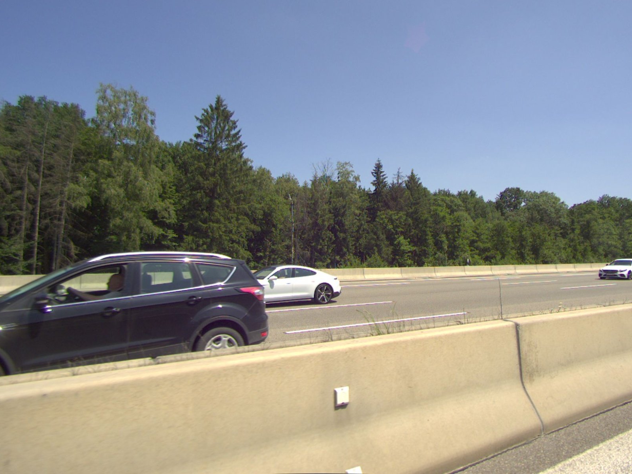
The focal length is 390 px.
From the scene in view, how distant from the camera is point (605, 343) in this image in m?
4.01

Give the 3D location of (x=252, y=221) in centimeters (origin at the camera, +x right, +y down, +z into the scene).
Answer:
(-853, -199, 5245)

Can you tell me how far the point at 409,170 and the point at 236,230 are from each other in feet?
113

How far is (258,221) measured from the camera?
203ft

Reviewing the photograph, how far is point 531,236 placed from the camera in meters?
77.9

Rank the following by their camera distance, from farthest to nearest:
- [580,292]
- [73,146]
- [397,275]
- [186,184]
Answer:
[186,184] → [73,146] → [397,275] → [580,292]

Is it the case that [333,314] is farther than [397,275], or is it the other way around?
[397,275]

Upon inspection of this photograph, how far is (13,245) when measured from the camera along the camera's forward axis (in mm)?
39012

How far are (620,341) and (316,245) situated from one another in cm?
5384

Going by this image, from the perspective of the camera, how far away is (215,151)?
52.4 meters

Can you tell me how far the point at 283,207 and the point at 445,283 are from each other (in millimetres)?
39925

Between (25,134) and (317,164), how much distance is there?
39857 mm

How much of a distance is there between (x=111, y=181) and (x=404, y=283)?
103 feet

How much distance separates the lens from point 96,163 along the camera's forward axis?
128ft

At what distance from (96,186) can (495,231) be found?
218 feet

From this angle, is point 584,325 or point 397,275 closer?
point 584,325

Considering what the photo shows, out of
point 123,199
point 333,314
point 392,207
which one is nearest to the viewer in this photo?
point 333,314

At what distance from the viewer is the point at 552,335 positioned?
3469 millimetres

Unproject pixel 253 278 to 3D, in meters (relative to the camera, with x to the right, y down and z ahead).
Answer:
(-1.16, 0.74, 7.30)

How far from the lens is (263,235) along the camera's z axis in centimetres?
5991

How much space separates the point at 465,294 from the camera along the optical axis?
15.1 metres

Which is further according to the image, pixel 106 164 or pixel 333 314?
pixel 106 164

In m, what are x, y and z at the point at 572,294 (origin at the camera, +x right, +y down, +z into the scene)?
(10.06, 2.15, 15.05)
